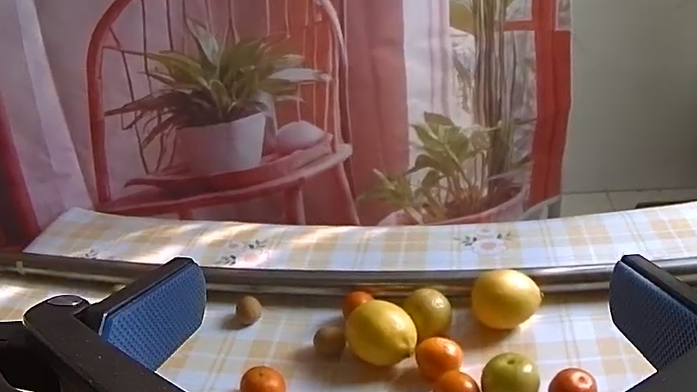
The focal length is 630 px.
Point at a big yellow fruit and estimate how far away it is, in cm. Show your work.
Pixel: (382, 335)
Edges: (363, 303), (398, 362)
Span in pixels = sqrt((398 - 363)^2 + (362 - 303)^2) = 69 px
Real span: about 5.8 cm
Depth = focal length * real span / span in pixels = 630 * 5.8 / 69 = 53.0 cm
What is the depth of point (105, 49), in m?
0.803
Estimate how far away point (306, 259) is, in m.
0.688
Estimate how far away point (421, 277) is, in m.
0.595
